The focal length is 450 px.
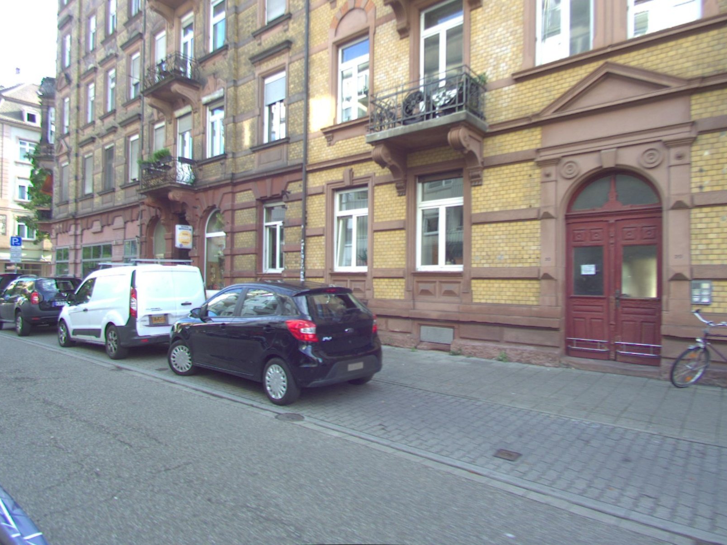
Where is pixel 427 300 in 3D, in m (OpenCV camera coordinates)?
(1.38, 0.58, 9.77)

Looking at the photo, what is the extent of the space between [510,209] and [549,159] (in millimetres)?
1077

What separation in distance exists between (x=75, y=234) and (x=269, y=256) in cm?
1433

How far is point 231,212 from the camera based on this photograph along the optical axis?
1413 cm

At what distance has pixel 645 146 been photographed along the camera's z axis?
23.9 feet

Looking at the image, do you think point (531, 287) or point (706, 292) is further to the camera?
point (531, 287)

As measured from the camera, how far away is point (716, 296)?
263 inches

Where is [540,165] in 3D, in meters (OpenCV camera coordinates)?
(3.23, -1.90, 8.30)

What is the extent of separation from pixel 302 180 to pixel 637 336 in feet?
27.6

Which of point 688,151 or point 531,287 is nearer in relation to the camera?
point 688,151

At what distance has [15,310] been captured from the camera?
495 inches

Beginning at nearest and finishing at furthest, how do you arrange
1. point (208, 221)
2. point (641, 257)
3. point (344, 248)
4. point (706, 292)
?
point (706, 292) < point (641, 257) < point (344, 248) < point (208, 221)

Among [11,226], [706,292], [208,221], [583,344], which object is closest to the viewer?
[706,292]

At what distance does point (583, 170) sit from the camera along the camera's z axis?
783 cm

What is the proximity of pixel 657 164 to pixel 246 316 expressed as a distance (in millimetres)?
6668

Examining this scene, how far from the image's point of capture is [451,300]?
9.38 meters

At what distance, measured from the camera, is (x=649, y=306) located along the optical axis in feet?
24.3

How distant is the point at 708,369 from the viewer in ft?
21.3

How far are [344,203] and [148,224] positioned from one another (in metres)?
9.56

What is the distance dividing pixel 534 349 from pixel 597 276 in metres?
1.65

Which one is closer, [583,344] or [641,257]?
[641,257]

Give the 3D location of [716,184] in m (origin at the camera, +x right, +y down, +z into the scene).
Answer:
(5.15, -1.25, 6.71)

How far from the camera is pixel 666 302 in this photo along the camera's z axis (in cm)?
731
